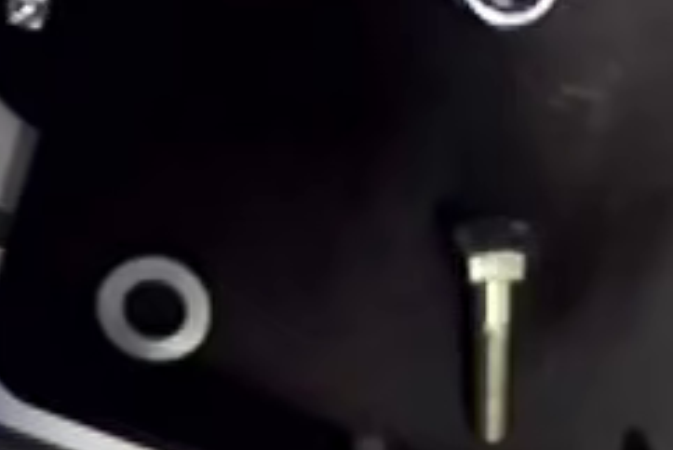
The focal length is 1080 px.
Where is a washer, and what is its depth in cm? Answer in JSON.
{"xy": [138, 272], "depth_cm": 21.2}
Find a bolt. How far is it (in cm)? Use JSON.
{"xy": [26, 6], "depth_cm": 18.4}
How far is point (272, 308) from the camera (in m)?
0.219
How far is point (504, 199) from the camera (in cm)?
20.7
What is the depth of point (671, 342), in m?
0.221
